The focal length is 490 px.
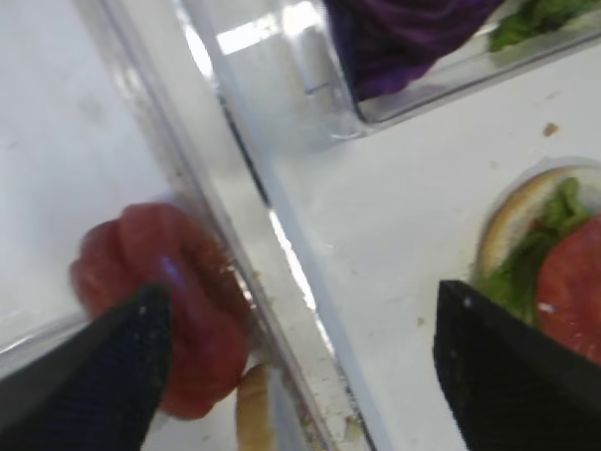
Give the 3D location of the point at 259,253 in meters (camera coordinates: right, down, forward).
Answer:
(-0.019, 0.013, 0.224)

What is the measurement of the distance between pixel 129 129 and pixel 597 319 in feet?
0.699

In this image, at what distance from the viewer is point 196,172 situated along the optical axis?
0.211m

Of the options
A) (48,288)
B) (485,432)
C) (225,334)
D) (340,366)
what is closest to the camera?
(485,432)

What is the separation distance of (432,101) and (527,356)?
0.518 feet

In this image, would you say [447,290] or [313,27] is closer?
[447,290]

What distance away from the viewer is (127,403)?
0.317 ft

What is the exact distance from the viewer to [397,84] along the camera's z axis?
204 millimetres

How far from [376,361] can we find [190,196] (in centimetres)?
12.1

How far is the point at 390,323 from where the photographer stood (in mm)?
240

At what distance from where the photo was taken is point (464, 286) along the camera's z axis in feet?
0.374

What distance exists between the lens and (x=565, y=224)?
0.209 m

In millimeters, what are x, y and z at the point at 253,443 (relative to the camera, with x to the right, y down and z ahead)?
(-16, 73, 168)

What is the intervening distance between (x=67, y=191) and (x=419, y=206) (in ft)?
0.510

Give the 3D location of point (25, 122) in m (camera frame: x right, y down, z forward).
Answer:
(-0.111, -0.042, 0.198)

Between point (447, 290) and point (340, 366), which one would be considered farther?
point (340, 366)

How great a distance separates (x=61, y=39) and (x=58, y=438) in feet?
0.562

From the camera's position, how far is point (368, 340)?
24.1 centimetres

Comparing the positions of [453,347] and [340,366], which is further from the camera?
[340,366]

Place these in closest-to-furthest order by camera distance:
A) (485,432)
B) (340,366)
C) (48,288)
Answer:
(485,432) < (48,288) < (340,366)

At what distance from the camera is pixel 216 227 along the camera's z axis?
21.7 cm

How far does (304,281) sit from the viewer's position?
9.04 inches

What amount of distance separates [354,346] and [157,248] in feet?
0.373
